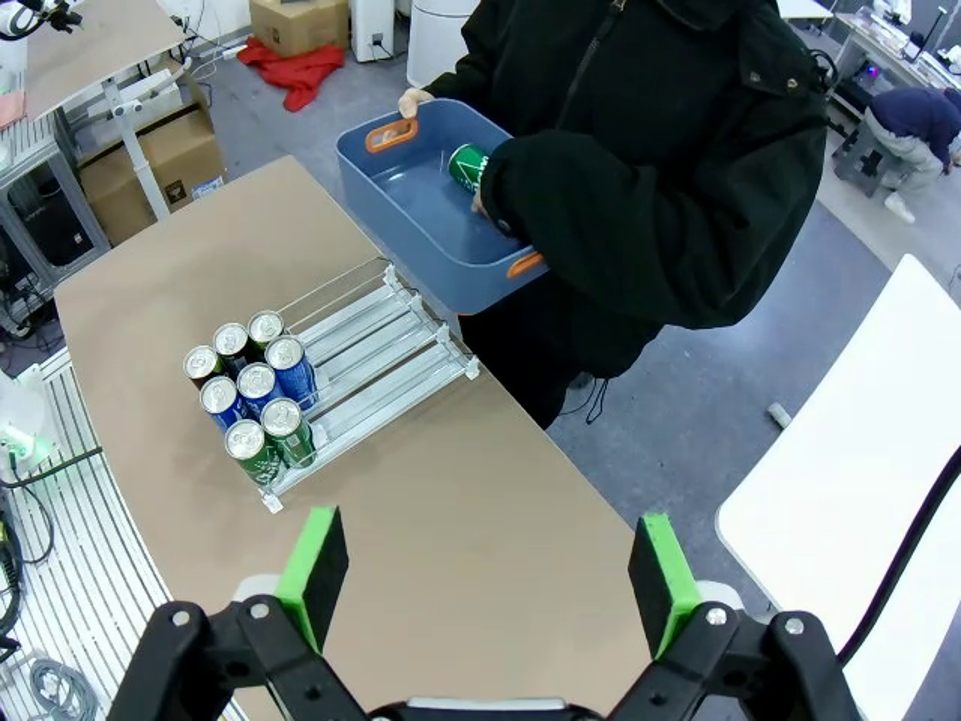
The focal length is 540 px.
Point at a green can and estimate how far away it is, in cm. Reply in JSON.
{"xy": [286, 427], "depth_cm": 63.1}
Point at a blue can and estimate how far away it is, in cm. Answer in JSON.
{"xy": [286, 353], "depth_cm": 67.9}
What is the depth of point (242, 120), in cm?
240.2
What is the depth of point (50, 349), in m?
1.69
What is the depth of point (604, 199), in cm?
53.3
